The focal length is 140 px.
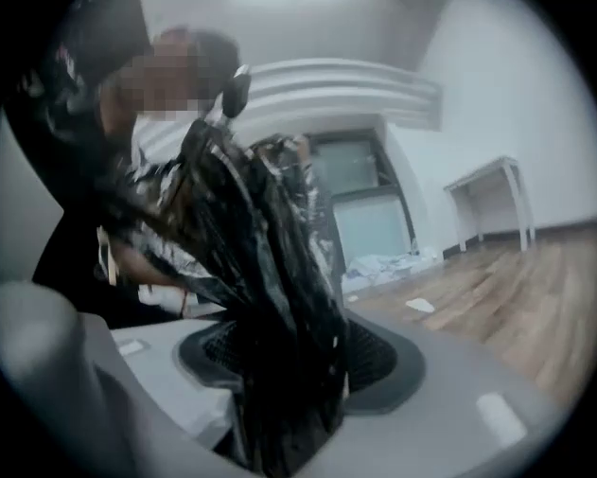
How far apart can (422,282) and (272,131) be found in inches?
81.59

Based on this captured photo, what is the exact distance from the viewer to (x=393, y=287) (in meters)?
0.940

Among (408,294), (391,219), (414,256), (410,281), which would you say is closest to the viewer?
(408,294)

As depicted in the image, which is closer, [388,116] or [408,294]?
[408,294]

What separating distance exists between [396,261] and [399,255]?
16.20 inches

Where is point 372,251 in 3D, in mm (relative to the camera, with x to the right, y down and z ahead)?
(809, 136, 1456)

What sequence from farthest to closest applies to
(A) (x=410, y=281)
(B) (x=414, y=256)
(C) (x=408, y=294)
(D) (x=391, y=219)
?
1. (D) (x=391, y=219)
2. (B) (x=414, y=256)
3. (A) (x=410, y=281)
4. (C) (x=408, y=294)

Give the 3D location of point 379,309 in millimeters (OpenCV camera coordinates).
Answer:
(467, 404, 707)

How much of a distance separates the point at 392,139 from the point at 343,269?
1.576 meters

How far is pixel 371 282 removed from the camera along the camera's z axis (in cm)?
109.3

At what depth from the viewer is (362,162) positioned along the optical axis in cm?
164.2

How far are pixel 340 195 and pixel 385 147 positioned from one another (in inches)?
36.04

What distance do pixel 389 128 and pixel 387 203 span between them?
0.894 metres

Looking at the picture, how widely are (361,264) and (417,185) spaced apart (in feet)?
3.291

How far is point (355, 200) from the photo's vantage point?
148.1cm

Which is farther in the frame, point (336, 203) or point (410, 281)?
point (336, 203)

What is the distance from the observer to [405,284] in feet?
3.004

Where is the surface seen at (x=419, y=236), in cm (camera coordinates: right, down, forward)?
(131.4, -2.8, 127.1)

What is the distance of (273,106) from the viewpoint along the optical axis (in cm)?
122.0

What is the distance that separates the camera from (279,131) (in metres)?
1.424

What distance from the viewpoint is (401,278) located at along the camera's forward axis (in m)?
1.044

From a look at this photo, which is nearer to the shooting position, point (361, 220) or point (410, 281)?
point (410, 281)

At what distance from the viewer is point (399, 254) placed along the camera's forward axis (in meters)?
1.444
